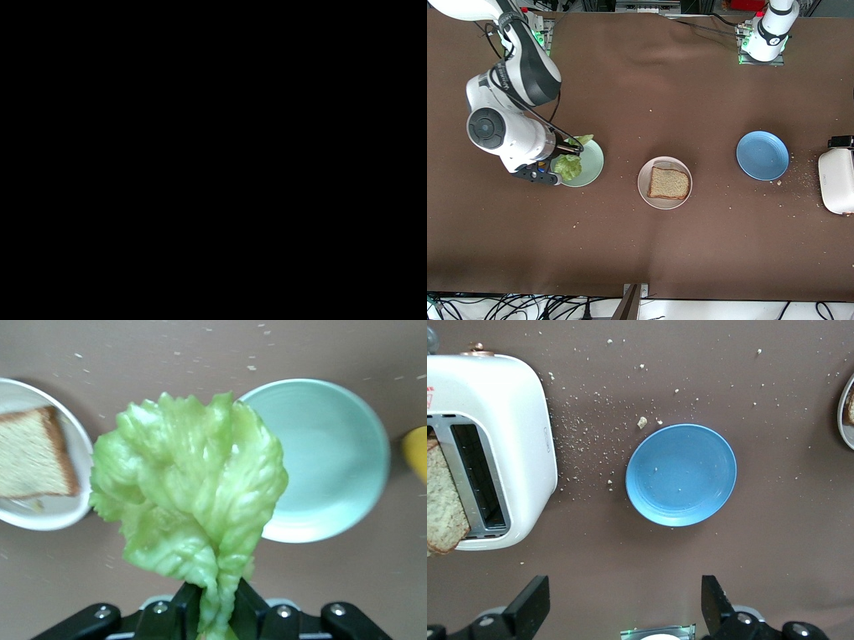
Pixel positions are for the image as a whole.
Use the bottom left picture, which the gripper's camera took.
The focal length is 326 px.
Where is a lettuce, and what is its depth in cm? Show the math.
Position in the image: (190, 508)
Edges: (91, 494), (258, 540)
Size in pixels = √((258 − 91)² + (540 − 494)²) = 173 px
Actual size ≈ 6.9 cm
Distance = focal length × actual size / size in pixels = 326 × 6.9 / 173 = 13.0 cm
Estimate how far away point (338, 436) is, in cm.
36.5
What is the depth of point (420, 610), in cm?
45.8
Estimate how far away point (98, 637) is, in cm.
10.1
